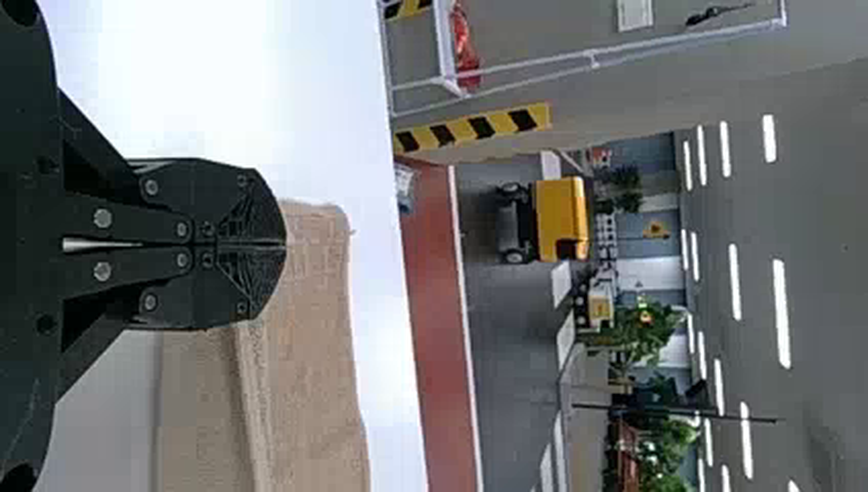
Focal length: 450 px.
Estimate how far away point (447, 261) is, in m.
2.891
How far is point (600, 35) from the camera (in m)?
1.772
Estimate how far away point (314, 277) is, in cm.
40.7
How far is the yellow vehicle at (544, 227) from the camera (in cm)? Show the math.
True span ≈ 72.7 cm
Endpoints: (541, 180), (547, 262)
Span in the image = √((547 - 541)² + (262 - 180)²) = 82 px
Depth = focal length × true span / span in the image = 450 × 72.7 / 82 = 399.0 cm
